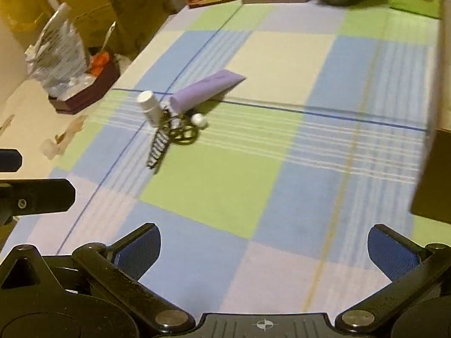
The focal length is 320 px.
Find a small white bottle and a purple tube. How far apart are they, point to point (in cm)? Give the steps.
Small white bottle: pixel (149, 107), depth ≈ 39.9 cm
Purple tube: pixel (206, 89), depth ≈ 40.8 cm
Offset in the image plane ≈ 7.8 cm
Depth offset = 40.8 - 39.9 = 0.9 cm
Straight-line distance = √(offset in the image plane² + depth offset²) = √(7.8² + 0.9²) = 7.9 cm
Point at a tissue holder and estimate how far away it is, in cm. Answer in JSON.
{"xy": [66, 69], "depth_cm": 99.3}
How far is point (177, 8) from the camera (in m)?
1.49
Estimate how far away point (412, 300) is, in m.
0.06
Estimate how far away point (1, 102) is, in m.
1.22
